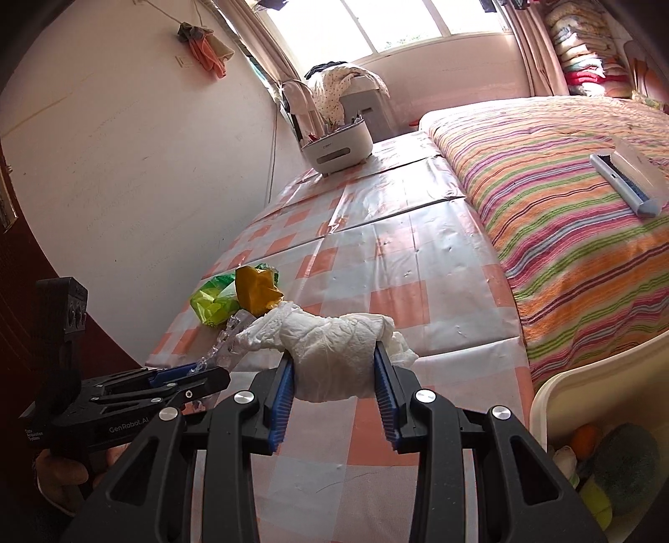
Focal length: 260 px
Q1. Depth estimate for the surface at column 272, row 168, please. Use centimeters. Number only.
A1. 120.5

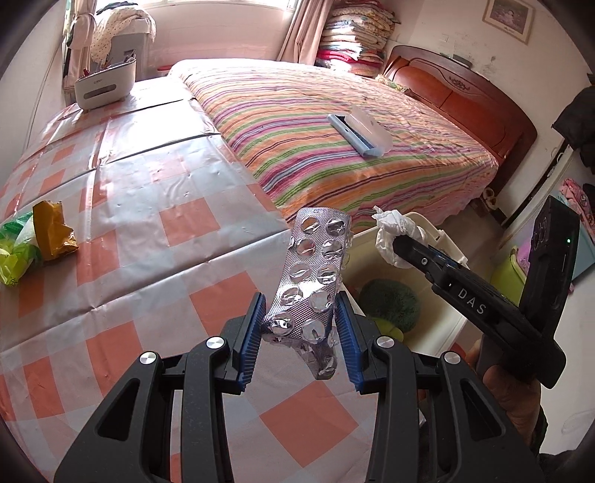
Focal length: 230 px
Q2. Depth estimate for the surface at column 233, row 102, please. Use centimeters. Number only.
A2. 47.3

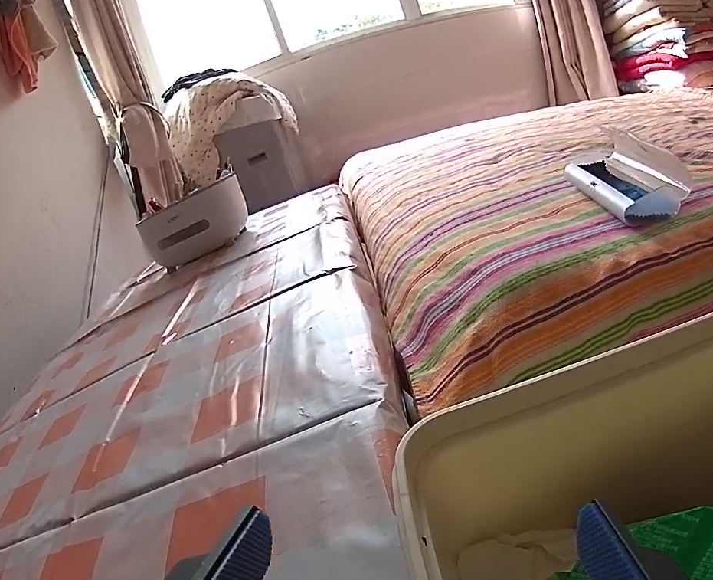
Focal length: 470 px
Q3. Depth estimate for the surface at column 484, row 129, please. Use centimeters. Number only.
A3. 115.9

